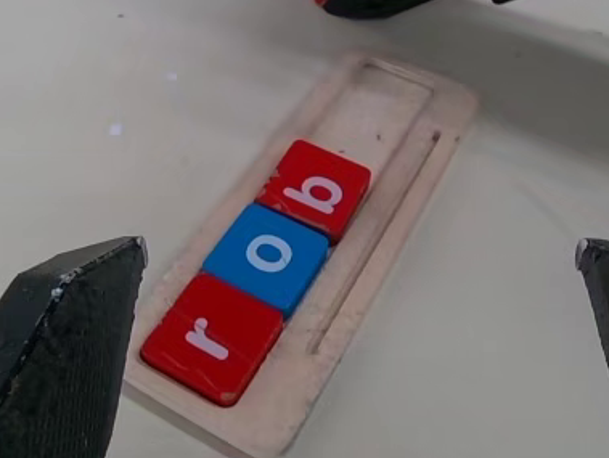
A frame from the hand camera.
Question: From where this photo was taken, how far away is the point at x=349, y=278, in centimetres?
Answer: 19.9

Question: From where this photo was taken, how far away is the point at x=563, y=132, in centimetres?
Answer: 24.0

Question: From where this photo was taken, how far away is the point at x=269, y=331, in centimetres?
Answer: 18.3

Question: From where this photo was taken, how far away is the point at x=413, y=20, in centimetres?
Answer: 27.4

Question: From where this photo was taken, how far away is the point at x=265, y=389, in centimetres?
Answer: 17.6

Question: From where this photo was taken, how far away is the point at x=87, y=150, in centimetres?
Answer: 22.2

